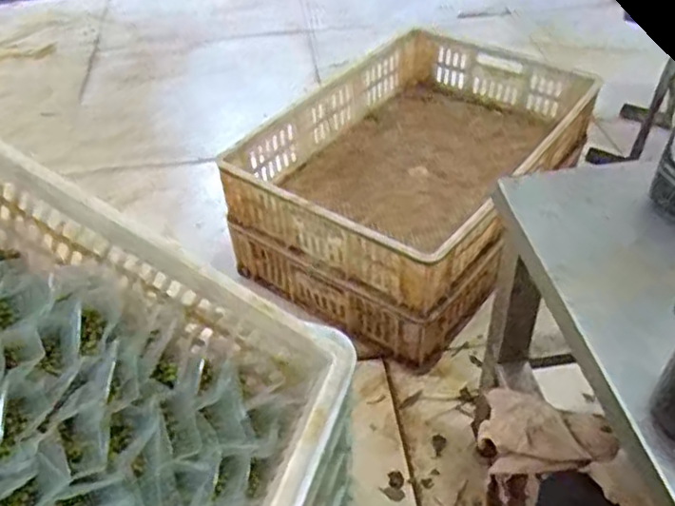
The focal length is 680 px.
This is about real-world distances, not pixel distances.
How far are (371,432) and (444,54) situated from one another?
31.56 inches

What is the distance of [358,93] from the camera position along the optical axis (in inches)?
53.27

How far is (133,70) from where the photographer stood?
80.30 inches

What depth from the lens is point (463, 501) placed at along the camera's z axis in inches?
34.86

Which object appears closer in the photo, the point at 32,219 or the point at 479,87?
the point at 32,219

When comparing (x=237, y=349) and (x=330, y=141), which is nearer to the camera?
(x=237, y=349)

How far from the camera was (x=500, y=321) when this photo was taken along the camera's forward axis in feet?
2.523

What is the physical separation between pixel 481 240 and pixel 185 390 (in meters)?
0.529

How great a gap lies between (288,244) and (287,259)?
0.036 meters

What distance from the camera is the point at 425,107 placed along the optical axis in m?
1.394

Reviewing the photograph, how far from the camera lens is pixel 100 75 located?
199.4 cm

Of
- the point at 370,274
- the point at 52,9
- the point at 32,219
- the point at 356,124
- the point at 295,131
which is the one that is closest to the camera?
the point at 32,219

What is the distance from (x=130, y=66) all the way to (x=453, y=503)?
5.401ft

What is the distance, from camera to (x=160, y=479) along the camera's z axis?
621 mm

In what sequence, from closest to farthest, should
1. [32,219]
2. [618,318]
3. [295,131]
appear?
1. [618,318]
2. [32,219]
3. [295,131]

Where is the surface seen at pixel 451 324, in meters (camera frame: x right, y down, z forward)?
(0.184, 0.116, 1.103)

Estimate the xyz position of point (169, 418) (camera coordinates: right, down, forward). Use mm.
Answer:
(-162, 160, 656)

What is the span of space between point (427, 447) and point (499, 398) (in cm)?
21.4

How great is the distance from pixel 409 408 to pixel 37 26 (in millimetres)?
1700

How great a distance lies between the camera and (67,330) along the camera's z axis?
2.189ft

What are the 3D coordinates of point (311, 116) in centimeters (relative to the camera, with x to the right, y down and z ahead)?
(-4.8, -24.9, 124.4)

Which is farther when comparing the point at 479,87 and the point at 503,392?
the point at 479,87

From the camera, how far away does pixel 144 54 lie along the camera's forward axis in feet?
6.713
